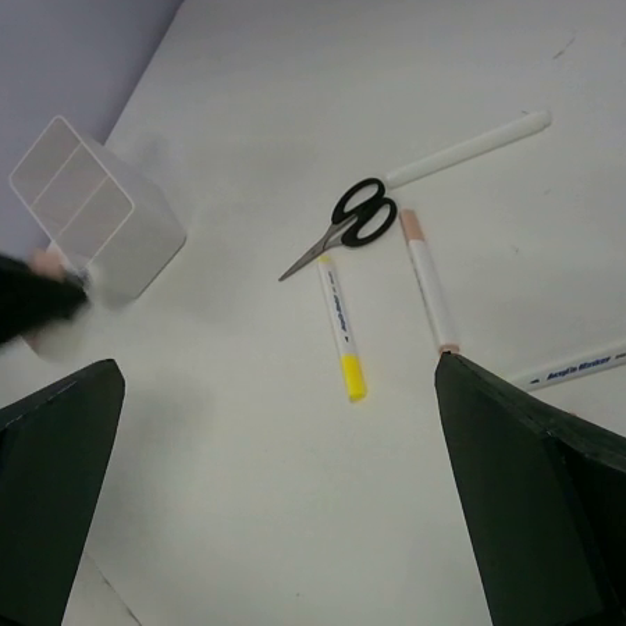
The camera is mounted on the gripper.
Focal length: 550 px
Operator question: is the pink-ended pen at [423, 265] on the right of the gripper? Yes.
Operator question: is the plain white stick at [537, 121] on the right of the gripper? Yes.
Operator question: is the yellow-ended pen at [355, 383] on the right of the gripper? Yes.
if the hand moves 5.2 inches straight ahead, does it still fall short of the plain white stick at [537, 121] Yes.
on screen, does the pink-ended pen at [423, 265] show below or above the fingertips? Above.
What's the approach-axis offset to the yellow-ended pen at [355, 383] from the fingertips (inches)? Approximately 4.4 inches.
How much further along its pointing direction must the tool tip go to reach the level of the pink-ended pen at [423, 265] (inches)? Approximately 6.9 inches.
